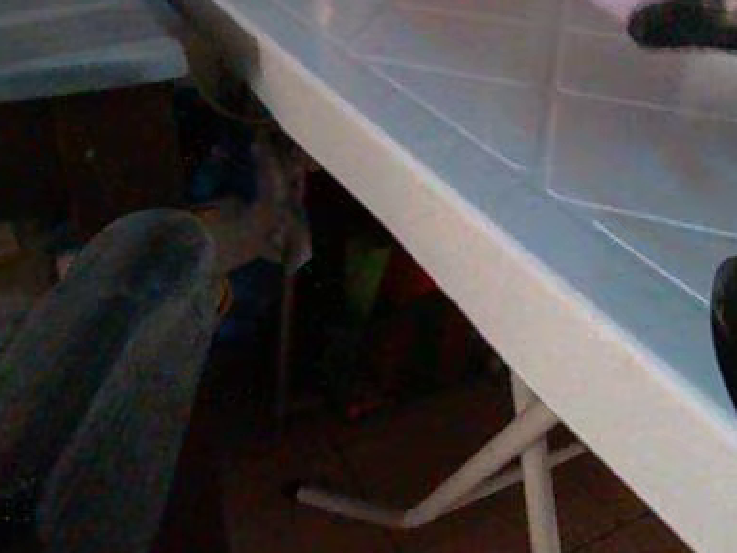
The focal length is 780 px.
* **3D distance between pixel column 642, row 291 and pixel column 167, row 140:** 0.291 m
* **pixel column 146, row 310 depth from viewpoint:** 0.077 m
* **depth at pixel column 357, row 113:** 0.325 m
* **pixel column 167, row 140 depth:** 0.423 m
* **pixel column 642, row 291 observed depth:** 0.216 m
